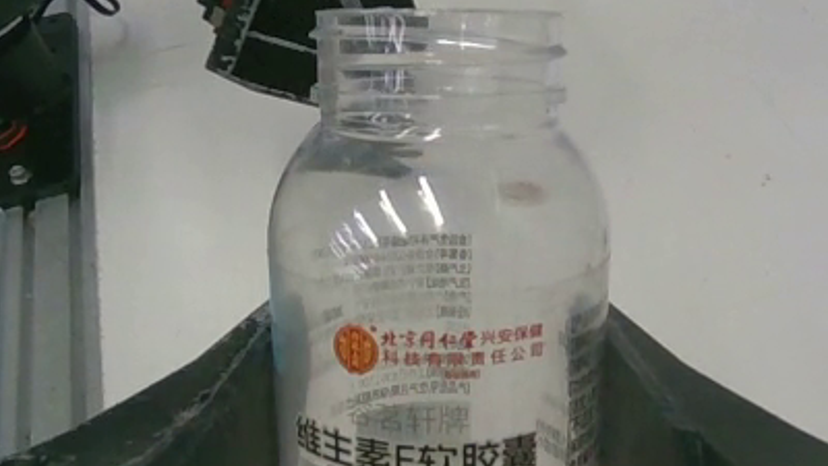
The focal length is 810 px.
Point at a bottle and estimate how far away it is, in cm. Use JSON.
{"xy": [439, 226], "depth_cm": 10.3}
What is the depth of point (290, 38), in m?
0.327
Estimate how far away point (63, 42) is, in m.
0.625
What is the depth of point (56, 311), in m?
0.474
